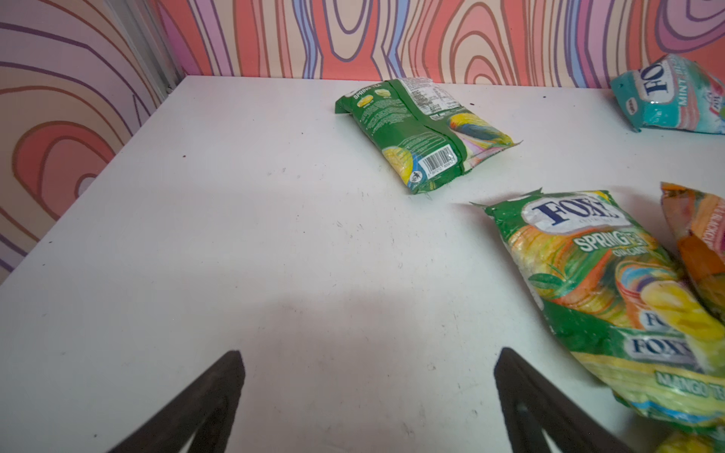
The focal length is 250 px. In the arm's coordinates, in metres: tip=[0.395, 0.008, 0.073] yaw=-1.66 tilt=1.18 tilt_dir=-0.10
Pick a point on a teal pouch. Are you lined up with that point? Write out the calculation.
Teal pouch: at (655, 102)
Where the gripper would land, going straight down: (358, 399)
Error right in the image ≈ 0.340 m
Error up in the image ≈ 0.262 m
Image right, in the arm's axes = (cos(yaw), sin(yaw)) = (cos(-1.66), sin(-1.66)) = (-0.089, -0.996)
Image up, in the arm's axes = (-sin(yaw), cos(yaw)) = (0.996, -0.089)
Move = error right · image right + error up · image up = 0.340 · (-0.089, -0.996) + 0.262 · (0.996, -0.089) = (0.231, -0.362) m
Goal = tip + move = (0.395, 0.008) + (0.231, -0.362) = (0.626, -0.354) m
Distance to move = √(0.231² + (-0.362)²) = 0.429 m
Lined up (within 0.02 m)? 0.429 ≥ 0.02, so no
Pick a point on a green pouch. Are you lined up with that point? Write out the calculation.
Green pouch: at (434, 140)
Where the gripper would land, going straight down: (358, 399)
Error right in the image ≈ 0.070 m
Error up in the image ≈ 0.187 m
Image right, in the arm's axes = (cos(yaw), sin(yaw)) = (cos(-1.66), sin(-1.66)) = (-0.089, -0.996)
Image up, in the arm's axes = (-sin(yaw), cos(yaw)) = (0.996, -0.089)
Move = error right · image right + error up · image up = 0.070 · (-0.089, -0.996) + 0.187 · (0.996, -0.089) = (0.180, -0.086) m
Goal = tip + move = (0.395, 0.008) + (0.180, -0.086) = (0.575, -0.078) m
Distance to move = √(0.180² + (-0.086)²) = 0.199 m
Lined up (within 0.02 m)? 0.199 ≥ 0.02, so no
